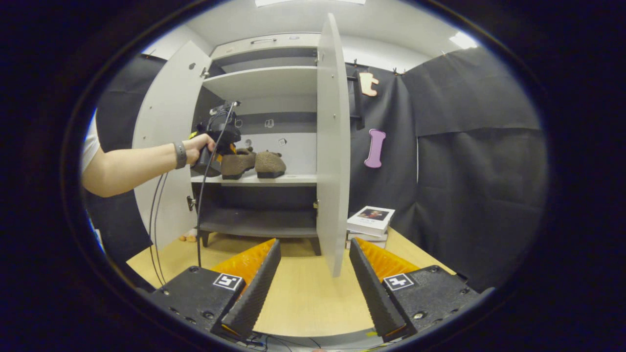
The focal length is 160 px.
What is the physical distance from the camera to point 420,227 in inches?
37.38

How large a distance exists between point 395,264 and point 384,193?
41.33 inches

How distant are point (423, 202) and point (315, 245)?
3.013 ft

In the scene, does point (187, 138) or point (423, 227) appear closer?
point (187, 138)

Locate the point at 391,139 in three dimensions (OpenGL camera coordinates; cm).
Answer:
(55.1, 32.3, -97.2)

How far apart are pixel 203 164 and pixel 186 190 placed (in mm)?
254

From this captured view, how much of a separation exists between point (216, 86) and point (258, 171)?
496 millimetres

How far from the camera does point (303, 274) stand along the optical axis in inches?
15.53

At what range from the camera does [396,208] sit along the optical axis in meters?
1.041

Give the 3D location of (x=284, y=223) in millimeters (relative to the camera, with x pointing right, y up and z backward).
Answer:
(-103, -178, -543)

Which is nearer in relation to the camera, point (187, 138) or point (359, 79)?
point (359, 79)

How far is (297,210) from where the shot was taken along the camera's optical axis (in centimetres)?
67.9

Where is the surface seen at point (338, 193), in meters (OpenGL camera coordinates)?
(0.038, -0.024, -0.234)

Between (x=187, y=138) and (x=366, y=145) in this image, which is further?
(x=366, y=145)

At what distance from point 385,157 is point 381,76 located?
79.8 centimetres

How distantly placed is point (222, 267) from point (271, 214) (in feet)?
1.826

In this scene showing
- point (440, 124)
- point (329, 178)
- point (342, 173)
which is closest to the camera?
point (342, 173)

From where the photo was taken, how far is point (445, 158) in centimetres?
72.7

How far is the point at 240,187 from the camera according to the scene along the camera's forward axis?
28.30 inches

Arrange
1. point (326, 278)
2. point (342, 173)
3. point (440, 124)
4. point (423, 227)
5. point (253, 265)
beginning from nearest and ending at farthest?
point (253, 265), point (342, 173), point (326, 278), point (440, 124), point (423, 227)

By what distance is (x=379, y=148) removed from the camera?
98.6 centimetres

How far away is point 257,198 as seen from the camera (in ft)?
2.394

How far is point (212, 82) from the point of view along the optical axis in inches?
16.30
